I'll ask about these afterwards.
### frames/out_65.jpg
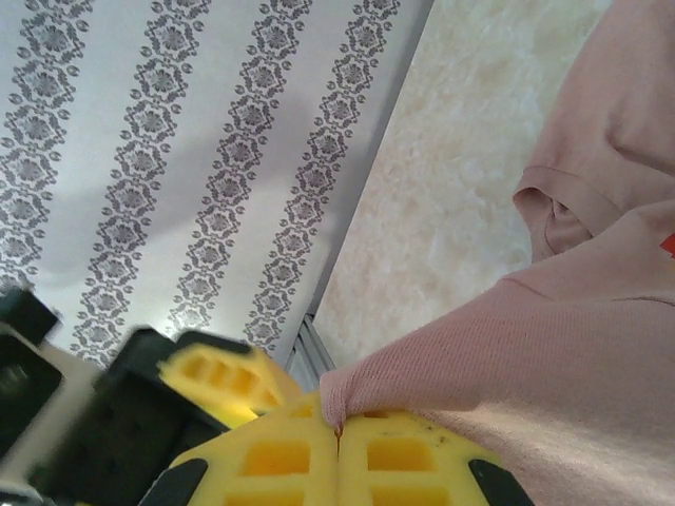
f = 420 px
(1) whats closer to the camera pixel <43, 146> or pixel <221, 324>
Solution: pixel <43, 146>
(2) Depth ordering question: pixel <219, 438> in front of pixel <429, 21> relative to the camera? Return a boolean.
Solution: true
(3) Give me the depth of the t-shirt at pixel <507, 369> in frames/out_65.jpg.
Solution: 9.0 centimeters
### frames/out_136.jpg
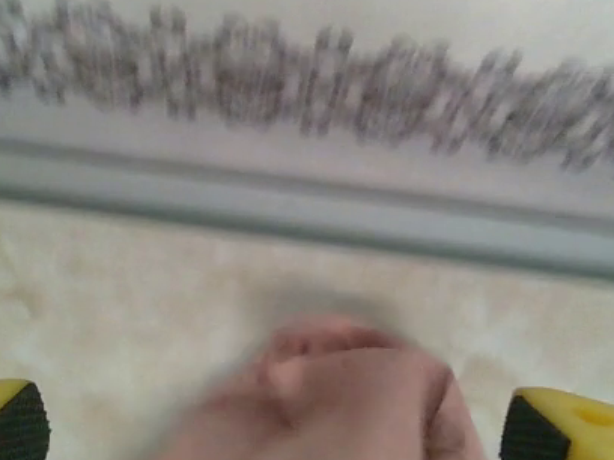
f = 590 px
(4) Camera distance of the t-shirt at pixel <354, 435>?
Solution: 24.3 centimeters
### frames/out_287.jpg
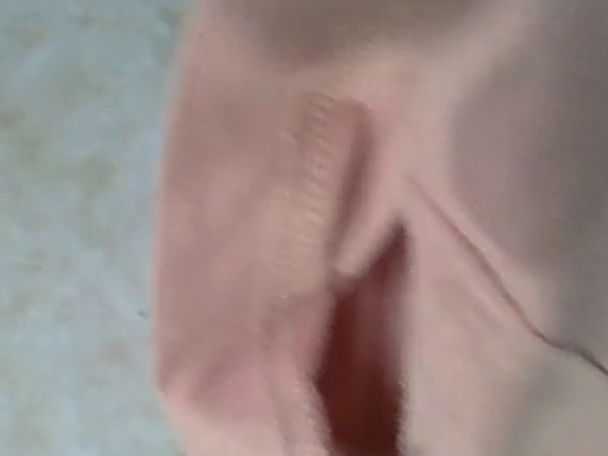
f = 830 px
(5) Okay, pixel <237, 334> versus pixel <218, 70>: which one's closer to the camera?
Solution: pixel <218, 70>
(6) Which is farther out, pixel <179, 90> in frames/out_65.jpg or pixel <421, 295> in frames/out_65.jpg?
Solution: pixel <179, 90> in frames/out_65.jpg
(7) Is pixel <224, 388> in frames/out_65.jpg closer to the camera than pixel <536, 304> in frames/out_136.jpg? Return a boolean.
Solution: true
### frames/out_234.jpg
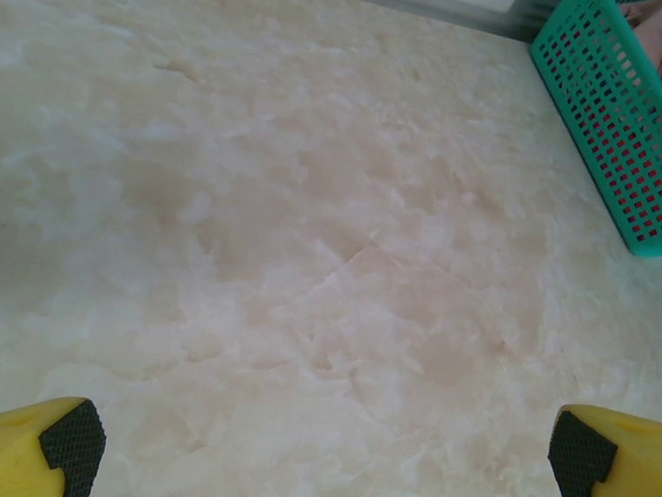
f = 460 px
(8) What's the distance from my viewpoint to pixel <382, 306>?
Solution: 31.5 centimeters
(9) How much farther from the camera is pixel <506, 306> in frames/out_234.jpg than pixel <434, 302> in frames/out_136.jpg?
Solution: 8.5 centimeters
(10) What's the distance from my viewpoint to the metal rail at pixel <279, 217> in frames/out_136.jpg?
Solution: 29.3 centimeters
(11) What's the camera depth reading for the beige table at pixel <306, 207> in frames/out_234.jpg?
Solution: 31.7 centimeters
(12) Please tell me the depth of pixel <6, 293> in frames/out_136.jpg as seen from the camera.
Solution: 26.6 centimeters
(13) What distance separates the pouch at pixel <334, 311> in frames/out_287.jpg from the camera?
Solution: 13.6 centimeters
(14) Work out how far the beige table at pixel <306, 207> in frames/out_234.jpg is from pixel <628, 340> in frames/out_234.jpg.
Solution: 33.8 centimeters
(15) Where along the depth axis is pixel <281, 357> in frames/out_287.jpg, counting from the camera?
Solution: 13.5 centimeters
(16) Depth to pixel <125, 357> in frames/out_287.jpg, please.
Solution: 36.1 centimeters
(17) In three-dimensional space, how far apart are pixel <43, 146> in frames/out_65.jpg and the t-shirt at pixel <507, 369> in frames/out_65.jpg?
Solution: 67.7 centimeters
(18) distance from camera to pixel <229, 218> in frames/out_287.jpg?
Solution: 12.4 centimeters
